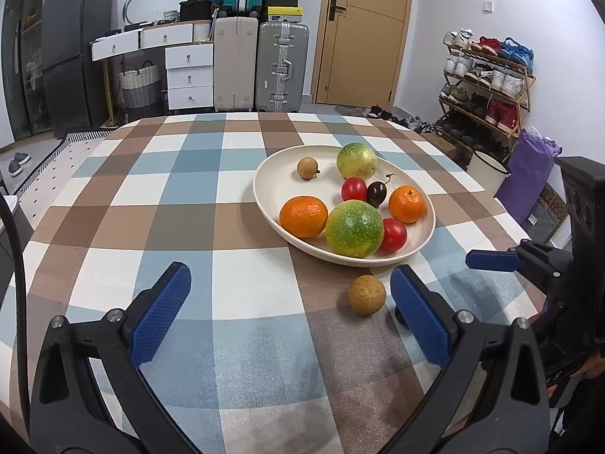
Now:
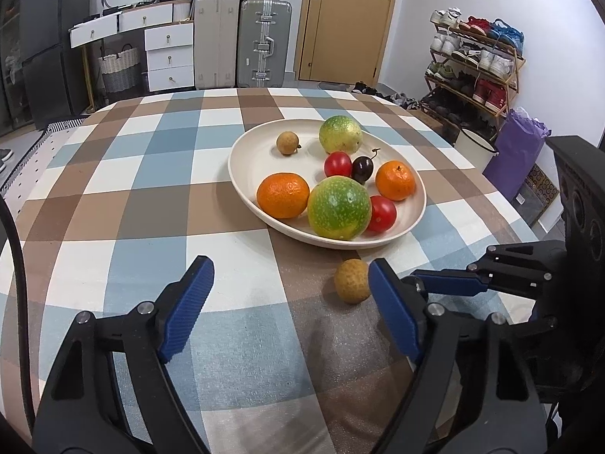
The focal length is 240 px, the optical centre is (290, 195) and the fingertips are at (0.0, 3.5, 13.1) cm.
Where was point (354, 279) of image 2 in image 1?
[366, 293]
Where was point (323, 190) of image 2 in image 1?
[340, 212]
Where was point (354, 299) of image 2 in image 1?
[366, 311]
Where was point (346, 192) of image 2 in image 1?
[361, 214]
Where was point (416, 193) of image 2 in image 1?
[426, 216]
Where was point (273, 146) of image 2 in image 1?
[294, 171]
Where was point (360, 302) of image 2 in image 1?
[372, 314]
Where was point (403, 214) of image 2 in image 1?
[413, 235]
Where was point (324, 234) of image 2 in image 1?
[340, 251]
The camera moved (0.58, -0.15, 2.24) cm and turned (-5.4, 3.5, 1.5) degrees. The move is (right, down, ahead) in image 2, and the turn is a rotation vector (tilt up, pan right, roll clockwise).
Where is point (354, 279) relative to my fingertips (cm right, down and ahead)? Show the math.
In image 1: (366, 293)
Lens distortion: too large to triangulate
Depth by eye ≈ 17.3 cm
Right of the camera ≈ 4.9 cm
Down from the camera ≈ 6.6 cm
From the fingertips = (right, down, depth) - fingertips = (4.9, 6.6, 17.3) - (0.0, 3.5, 13.1) = (4.9, 3.1, 4.2) cm
Between the fingers? no
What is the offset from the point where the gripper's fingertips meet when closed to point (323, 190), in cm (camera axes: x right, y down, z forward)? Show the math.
In image 1: (340, 212)
Lens distortion: small
Without the rotation = (340, 212) rotated by (5.4, -3.5, -1.5) degrees = (325, 188)
Parallax in x = 325 - 323 = 2 px, too small to triangulate
Depth by eye ≈ 20.5 cm
Right of the camera = (x - centre x) · depth / focal length = (323 - 290) · 20.5 / 240 = 2.8 cm
Down from the camera = (y - centre y) · depth / focal length = (190 - 195) · 20.5 / 240 = -0.4 cm
From the fingertips = (right, down, depth) - fingertips = (2.8, -0.4, 20.5) - (0.0, 3.5, 13.1) = (2.8, -3.9, 7.4) cm
Between the fingers? no
